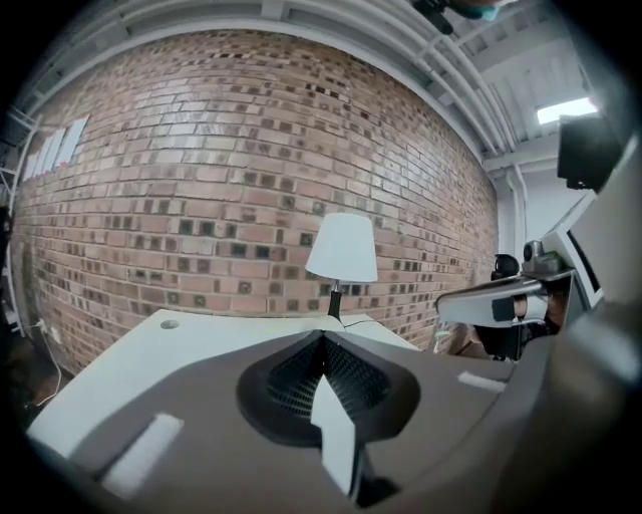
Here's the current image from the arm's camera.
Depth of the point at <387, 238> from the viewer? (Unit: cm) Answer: 64.2
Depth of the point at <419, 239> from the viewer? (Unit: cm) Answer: 72.5
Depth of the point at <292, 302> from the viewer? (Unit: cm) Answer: 51.3
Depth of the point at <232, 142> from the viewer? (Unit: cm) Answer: 40.2
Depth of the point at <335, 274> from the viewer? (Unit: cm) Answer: 34.4
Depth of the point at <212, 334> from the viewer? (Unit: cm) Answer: 32.6
